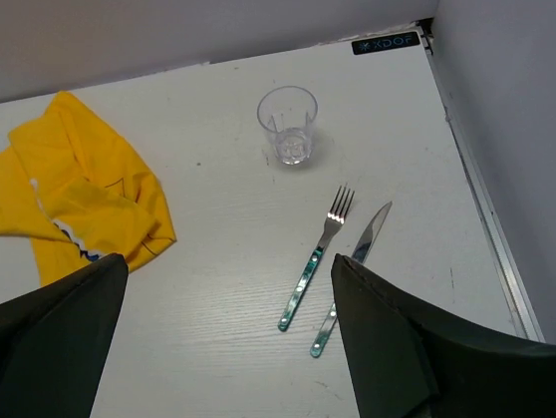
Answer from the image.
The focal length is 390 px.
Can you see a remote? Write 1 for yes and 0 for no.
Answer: 0
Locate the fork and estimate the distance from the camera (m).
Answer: column 316, row 260, 0.524 m
